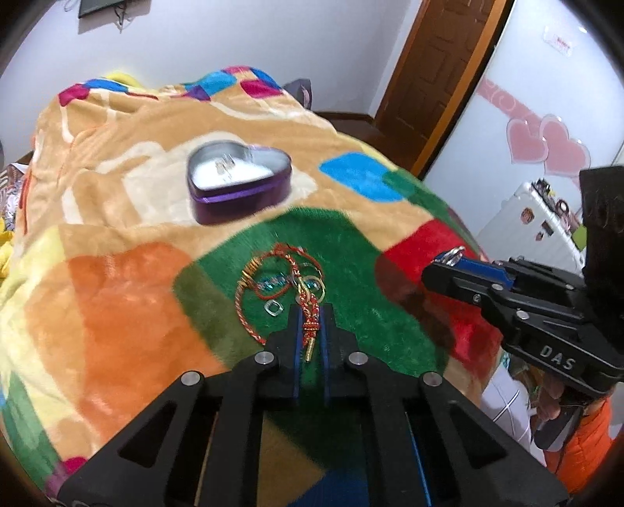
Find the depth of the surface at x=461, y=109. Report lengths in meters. About 0.813 meters from the camera.
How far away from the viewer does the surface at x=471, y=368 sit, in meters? I'd estimate 0.148 meters.
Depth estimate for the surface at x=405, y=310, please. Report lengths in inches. Close to 6.5 inches.
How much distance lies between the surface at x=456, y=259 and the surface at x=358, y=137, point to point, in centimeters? approx 188.1 centimeters
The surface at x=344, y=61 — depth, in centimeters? Roughly 137.6 centimeters from the viewpoint.
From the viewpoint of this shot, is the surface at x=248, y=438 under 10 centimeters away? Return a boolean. true
